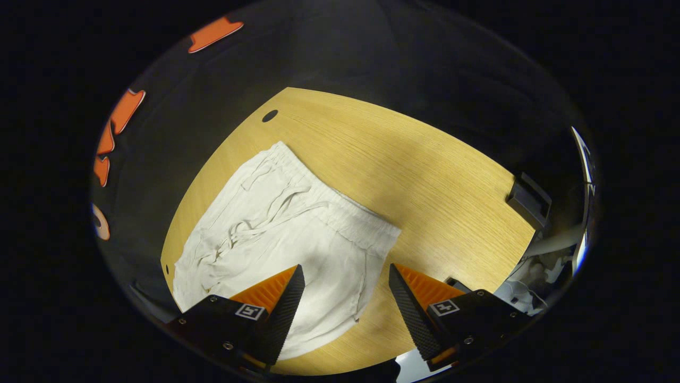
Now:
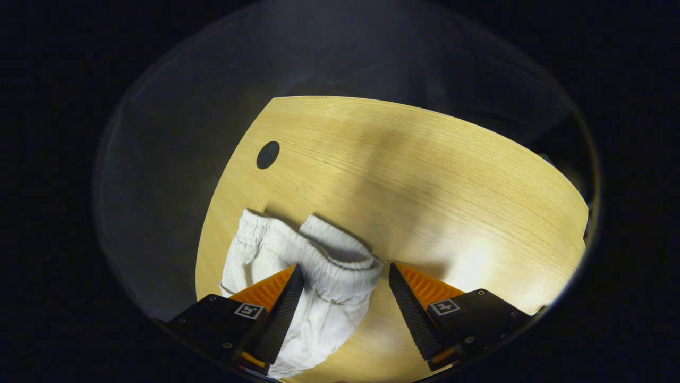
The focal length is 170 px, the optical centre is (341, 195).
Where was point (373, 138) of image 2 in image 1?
[330, 113]
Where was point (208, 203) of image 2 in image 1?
[218, 147]
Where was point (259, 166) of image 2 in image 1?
[263, 124]
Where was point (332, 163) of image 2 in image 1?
[303, 124]
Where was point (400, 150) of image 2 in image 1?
[340, 119]
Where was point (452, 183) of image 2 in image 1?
[361, 135]
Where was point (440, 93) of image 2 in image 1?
[420, 103]
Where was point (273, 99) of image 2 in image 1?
[286, 88]
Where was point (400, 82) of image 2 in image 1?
[388, 90]
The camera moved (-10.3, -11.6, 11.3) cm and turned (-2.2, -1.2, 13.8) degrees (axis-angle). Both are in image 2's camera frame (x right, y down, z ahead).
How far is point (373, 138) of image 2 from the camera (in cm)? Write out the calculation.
In image 1: (330, 113)
Lens distortion: too large to triangulate
Estimated depth ~ 19.7 cm
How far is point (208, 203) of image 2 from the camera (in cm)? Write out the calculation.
In image 1: (218, 147)
Lens distortion: too large to triangulate
Estimated depth ~ 31.5 cm
